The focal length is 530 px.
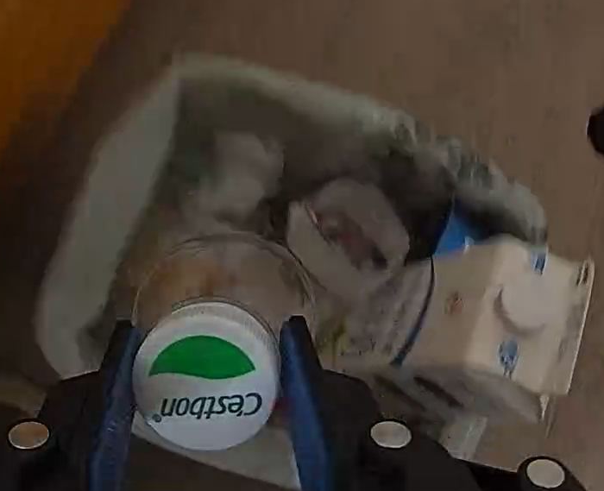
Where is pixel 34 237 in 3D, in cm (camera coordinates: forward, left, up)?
(40.8, 22.3, 0.4)

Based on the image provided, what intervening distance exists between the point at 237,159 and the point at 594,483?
620 mm

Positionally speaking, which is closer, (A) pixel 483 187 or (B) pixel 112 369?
(B) pixel 112 369

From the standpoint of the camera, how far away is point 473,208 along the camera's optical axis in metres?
0.34

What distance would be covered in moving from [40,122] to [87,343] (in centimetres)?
16.7

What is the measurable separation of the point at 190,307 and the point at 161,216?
266mm

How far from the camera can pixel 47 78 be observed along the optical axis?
0.29 m

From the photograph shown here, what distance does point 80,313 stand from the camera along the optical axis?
24.6cm

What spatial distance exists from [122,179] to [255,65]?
0.27m

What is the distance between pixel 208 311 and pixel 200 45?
0.42 meters

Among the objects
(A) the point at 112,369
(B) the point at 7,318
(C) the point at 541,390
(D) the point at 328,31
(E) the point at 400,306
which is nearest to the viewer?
(A) the point at 112,369

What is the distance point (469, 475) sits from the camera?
78mm

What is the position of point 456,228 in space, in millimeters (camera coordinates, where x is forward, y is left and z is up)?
(338, -101, 10)

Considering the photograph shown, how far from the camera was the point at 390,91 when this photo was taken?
531 mm

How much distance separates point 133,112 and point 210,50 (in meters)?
0.25

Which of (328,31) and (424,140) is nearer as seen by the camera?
(424,140)

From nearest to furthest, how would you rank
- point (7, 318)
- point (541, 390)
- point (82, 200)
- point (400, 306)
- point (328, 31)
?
point (541, 390) < point (82, 200) < point (400, 306) < point (7, 318) < point (328, 31)

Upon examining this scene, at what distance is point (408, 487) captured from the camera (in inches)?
2.76

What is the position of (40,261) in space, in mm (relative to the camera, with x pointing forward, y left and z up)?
(408, 217, -16)

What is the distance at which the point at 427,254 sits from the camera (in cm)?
33.2

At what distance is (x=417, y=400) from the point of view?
0.30 m

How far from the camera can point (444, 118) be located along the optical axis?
54.8 cm

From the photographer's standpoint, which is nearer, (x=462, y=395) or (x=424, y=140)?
(x=462, y=395)
